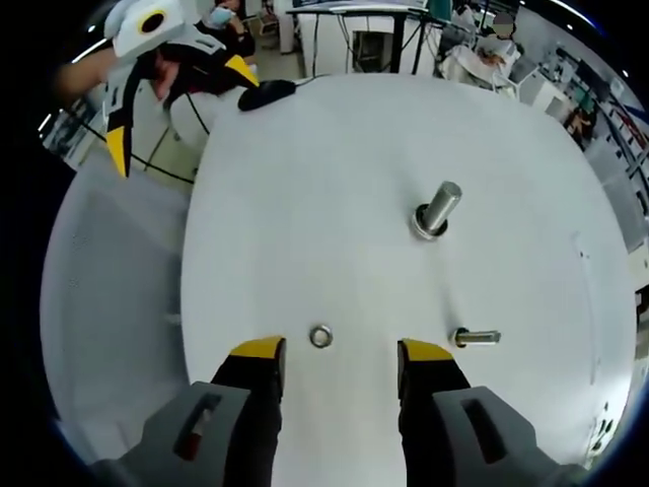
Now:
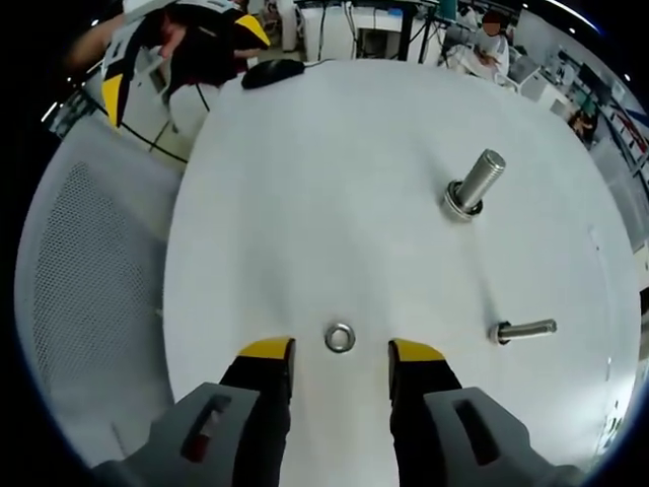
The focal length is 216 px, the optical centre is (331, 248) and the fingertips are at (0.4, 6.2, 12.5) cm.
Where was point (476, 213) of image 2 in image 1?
[440, 234]
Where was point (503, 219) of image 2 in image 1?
[473, 234]
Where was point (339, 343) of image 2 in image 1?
[320, 339]
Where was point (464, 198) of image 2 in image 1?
[428, 222]
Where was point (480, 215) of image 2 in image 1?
[445, 234]
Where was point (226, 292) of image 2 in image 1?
[233, 301]
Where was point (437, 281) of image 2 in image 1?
[402, 293]
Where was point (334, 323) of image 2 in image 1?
[318, 325]
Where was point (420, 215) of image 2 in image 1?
[390, 236]
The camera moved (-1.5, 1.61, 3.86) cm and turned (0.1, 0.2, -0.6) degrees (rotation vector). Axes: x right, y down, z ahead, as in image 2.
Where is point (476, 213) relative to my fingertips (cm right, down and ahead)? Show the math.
In image 1: (440, 234)
Lens distortion: too large to triangulate
Depth: about 14.2 cm
Right of the camera: about 11.5 cm
Down from the camera: about -2.8 cm
Offset = (right, down, depth) - fingertips = (11.5, -2.8, 14.2) - (0.4, 6.2, 12.5) = (11.1, -9.0, 1.7) cm
If I closed now, would that point be between the fingertips? no
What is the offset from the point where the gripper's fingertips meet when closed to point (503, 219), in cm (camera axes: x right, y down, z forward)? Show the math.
In image 1: (473, 234)
Lens distortion: too large to triangulate
Depth: about 15.8 cm
Right of the camera: about 16.6 cm
Down from the camera: about -2.8 cm
Offset = (right, down, depth) - fingertips = (16.6, -2.8, 15.8) - (0.4, 6.2, 12.5) = (16.2, -9.0, 3.3) cm
If I closed now, would that point be between the fingertips? no
